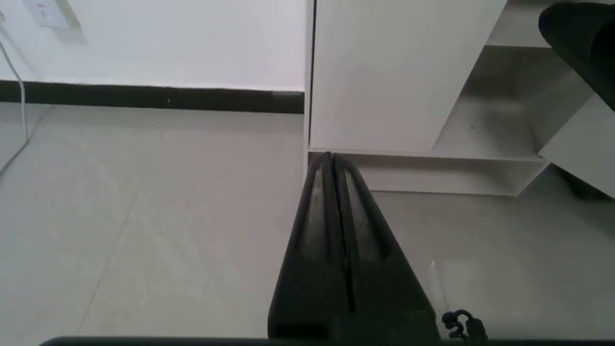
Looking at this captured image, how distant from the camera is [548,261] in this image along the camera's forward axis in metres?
0.653

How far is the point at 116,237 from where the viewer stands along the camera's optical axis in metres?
0.651

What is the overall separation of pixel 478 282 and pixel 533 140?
12.55 inches

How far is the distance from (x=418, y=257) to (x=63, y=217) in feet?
2.547

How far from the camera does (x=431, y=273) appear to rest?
0.628 m

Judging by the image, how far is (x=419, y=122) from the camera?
0.562 meters

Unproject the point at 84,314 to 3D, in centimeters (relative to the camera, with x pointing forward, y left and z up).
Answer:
(56.5, 40.6, -25.5)

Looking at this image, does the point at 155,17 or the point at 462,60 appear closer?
the point at 462,60

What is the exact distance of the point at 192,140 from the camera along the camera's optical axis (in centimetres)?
80.2

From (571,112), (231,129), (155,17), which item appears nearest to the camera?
(571,112)

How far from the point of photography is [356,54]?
18.08 inches

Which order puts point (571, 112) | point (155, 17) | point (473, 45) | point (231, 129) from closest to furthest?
point (473, 45), point (571, 112), point (155, 17), point (231, 129)

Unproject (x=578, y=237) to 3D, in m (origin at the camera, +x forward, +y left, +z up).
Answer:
(0.688, -0.625, -0.139)

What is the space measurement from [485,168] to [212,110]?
73.2cm

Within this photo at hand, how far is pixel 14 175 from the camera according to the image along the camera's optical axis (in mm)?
734

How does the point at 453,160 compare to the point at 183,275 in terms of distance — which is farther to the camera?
the point at 453,160

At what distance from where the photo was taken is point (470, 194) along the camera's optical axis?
2.452ft

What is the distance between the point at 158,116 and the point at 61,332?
53.6 centimetres

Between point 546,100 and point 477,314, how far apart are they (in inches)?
17.61

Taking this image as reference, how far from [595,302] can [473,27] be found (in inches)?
23.79

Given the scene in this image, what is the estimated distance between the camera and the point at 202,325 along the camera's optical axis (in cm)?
55.9

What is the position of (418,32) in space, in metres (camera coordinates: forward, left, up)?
(0.431, -0.161, 0.204)

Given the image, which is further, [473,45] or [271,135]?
[271,135]
